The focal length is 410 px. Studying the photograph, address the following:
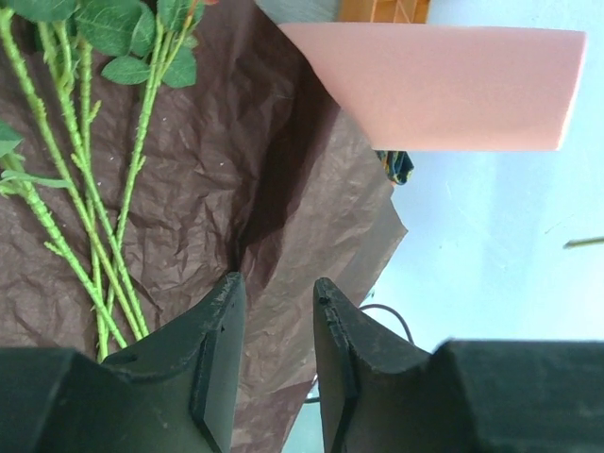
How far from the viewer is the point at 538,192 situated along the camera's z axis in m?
0.741

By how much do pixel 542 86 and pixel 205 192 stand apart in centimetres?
27.4

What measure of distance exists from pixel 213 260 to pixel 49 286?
14.1 centimetres

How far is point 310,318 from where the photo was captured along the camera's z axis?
1.424 ft

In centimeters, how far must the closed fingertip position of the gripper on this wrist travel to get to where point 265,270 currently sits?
22.5

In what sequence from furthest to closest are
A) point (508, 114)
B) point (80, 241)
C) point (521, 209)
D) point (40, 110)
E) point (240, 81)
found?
point (521, 209) > point (240, 81) > point (508, 114) > point (80, 241) > point (40, 110)

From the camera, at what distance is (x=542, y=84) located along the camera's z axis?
0.974 feet

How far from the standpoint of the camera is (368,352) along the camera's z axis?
72mm

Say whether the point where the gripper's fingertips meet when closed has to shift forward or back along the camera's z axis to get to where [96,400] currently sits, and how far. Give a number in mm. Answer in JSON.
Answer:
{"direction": "back", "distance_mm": 110}

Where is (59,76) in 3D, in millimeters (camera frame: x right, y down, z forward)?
(-137, -85, 223)

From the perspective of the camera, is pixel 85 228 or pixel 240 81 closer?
pixel 85 228

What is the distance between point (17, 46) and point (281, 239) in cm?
22.8

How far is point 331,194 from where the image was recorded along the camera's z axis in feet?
1.176

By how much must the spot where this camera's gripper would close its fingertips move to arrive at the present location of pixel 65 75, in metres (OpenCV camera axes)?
(-0.122, -0.103, 0.071)

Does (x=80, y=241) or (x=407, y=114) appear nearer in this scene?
(x=80, y=241)

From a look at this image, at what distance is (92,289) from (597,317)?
81.3cm

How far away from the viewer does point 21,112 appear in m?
0.223

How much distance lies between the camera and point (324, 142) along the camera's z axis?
0.337m

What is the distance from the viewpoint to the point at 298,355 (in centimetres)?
46.2

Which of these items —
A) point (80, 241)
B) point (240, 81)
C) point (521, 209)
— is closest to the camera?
point (80, 241)

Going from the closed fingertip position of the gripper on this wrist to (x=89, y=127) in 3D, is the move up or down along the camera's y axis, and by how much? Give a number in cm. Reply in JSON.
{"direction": "up", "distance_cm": 8.4}

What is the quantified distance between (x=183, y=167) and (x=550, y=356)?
13.27 inches

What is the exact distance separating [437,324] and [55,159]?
0.809 metres

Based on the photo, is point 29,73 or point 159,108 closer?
point 29,73

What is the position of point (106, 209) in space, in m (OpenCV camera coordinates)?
(-0.140, -0.012, 0.284)

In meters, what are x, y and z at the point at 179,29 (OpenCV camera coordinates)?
(-0.088, -0.141, 0.288)

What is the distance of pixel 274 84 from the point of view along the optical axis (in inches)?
14.79
